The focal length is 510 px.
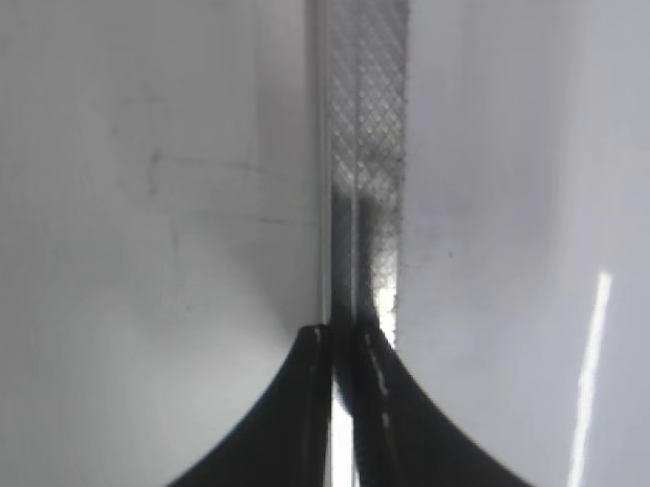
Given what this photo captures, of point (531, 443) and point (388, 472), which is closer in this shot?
point (388, 472)

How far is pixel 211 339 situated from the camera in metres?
0.122

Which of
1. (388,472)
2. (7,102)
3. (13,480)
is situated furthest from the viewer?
(13,480)

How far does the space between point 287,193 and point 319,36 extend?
0.107 ft

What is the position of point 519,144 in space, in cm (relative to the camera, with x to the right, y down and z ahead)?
(4.3, -2.2, 11.5)

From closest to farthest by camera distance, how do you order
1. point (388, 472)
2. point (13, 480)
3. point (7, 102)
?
point (388, 472) → point (7, 102) → point (13, 480)

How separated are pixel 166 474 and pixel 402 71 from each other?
0.112 m

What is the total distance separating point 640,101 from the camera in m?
0.115

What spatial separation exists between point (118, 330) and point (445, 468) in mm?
81

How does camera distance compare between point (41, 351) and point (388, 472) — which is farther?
point (41, 351)

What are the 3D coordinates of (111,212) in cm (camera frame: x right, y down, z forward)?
(-4.6, -0.7, 11.0)

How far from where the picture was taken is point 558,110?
113 millimetres

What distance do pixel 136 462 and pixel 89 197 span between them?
0.221 feet

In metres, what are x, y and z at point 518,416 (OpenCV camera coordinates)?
(0.051, 0.045, 0.138)

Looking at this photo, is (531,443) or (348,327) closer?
(348,327)

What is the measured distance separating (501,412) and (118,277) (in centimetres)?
10.1

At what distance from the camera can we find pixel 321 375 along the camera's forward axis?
0.096 m

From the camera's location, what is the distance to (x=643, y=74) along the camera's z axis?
0.113m

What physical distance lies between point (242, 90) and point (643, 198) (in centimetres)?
9.6

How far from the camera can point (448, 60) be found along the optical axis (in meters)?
0.107

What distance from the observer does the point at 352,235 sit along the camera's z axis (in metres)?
0.112

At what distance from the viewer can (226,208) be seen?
0.370 feet

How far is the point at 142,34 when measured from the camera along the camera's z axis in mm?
100
